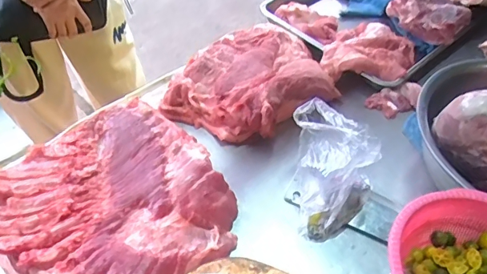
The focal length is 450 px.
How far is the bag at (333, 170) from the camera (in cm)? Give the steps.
Opposite edges: (324, 101), (311, 240)
Real span ≈ 22.6 cm
Apparent span = √((324 − 311)² + (240 − 101)²) = 140 px
Depth = focal length × real span ÷ apparent span = 450 × 22.6 ÷ 140 = 72.6 cm
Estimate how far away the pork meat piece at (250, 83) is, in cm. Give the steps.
Opposite edges: (170, 120), (303, 43)
Real span ≈ 30.8 cm
Apparent span = √((303 − 170)² + (120 − 43)²) = 154 px
Depth = focal length × real span ÷ apparent span = 450 × 30.8 ÷ 154 = 90.0 cm
